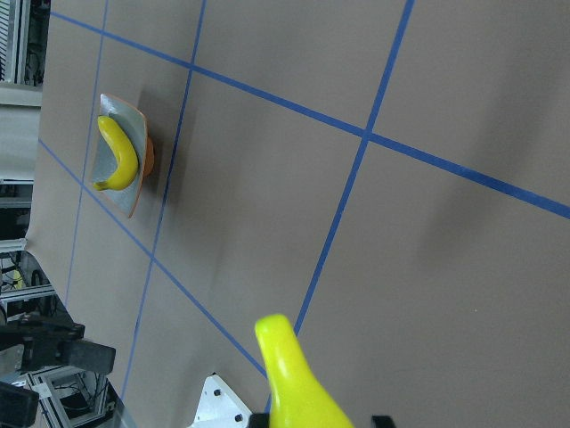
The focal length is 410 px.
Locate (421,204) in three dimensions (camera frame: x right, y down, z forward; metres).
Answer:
(0.151, -0.009, 0.454)

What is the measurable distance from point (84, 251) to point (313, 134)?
2.799 ft

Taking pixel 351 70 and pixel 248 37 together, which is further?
pixel 248 37

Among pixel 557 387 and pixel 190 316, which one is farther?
pixel 190 316

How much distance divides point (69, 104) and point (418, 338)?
1.118 metres

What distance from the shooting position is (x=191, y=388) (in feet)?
2.594

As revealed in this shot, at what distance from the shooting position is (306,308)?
577 millimetres

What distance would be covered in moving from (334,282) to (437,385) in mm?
169

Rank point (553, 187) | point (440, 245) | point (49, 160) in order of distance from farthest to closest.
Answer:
point (49, 160) → point (440, 245) → point (553, 187)

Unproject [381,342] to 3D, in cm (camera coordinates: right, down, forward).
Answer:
(11.6, 15.7, 49.6)

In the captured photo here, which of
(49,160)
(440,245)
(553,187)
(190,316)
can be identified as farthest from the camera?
(49,160)

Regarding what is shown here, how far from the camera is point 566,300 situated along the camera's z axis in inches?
14.33

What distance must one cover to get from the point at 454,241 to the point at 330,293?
18.2 cm

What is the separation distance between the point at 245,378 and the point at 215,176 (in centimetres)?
34.1

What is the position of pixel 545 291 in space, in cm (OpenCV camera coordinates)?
(23.9, 7.2, 37.6)

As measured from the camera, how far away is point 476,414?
423 millimetres

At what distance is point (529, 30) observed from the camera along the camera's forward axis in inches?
14.76

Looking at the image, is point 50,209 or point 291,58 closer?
point 291,58

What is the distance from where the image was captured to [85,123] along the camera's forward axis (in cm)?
108.7

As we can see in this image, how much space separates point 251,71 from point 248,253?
28.4 cm

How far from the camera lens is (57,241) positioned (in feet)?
4.191

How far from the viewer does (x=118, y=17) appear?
3.061ft

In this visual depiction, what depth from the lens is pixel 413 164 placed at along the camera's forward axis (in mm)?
459
